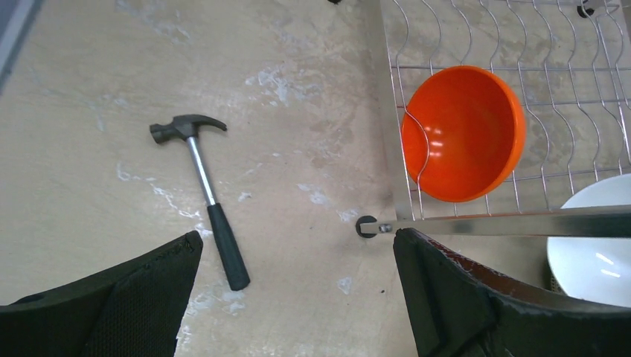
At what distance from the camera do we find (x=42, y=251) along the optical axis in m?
0.262

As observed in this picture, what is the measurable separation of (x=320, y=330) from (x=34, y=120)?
1.041 feet

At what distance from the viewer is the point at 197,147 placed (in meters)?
0.293

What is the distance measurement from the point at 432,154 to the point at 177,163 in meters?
0.239

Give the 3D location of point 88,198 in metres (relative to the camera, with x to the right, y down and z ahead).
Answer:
(-0.201, 0.015, 0.274)

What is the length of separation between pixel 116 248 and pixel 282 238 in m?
0.145

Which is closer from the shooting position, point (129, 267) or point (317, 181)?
point (129, 267)

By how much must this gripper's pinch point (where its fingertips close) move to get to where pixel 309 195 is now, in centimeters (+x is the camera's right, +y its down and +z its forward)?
(-0.3, -1.1, 17.6)

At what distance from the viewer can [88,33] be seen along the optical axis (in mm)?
290

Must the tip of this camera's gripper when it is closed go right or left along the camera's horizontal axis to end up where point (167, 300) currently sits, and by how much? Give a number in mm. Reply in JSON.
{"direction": "left", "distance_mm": 47}

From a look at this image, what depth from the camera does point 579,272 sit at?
1.128 ft

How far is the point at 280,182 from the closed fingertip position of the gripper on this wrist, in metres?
0.175

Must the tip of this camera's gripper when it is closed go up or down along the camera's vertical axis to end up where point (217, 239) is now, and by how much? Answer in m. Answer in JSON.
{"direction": "down", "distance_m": 0.028}

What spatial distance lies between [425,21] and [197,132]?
0.975 ft

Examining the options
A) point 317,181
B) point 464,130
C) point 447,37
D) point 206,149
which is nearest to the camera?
point 464,130

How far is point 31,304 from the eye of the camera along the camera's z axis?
69 mm

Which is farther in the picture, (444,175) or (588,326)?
(444,175)

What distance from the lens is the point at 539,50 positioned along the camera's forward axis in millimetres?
427

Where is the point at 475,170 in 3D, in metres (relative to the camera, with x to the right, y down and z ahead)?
(0.131, -0.009, 0.269)

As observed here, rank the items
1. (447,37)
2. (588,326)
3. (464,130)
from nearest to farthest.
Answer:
(588,326) < (464,130) < (447,37)

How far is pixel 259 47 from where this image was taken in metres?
0.329

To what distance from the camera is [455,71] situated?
0.266 meters

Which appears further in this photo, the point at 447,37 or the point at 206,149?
the point at 447,37

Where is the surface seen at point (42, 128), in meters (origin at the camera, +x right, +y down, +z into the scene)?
(-0.239, -0.046, 0.272)

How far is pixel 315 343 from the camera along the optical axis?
0.308m

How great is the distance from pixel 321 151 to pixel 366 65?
115 millimetres

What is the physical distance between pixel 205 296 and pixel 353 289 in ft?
0.467
